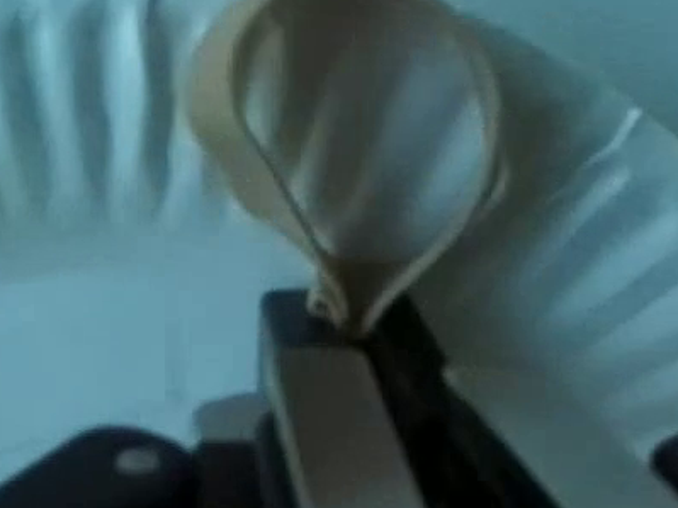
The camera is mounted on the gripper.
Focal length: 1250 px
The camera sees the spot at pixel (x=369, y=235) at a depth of 154 mm.
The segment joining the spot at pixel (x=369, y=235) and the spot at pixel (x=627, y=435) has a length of 46 mm.
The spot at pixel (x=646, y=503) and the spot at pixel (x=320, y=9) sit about 66 mm from each other.
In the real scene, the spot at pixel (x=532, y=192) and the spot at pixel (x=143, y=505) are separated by 70 mm, point to point.
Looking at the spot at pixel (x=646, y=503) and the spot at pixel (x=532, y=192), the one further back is the spot at pixel (x=532, y=192).
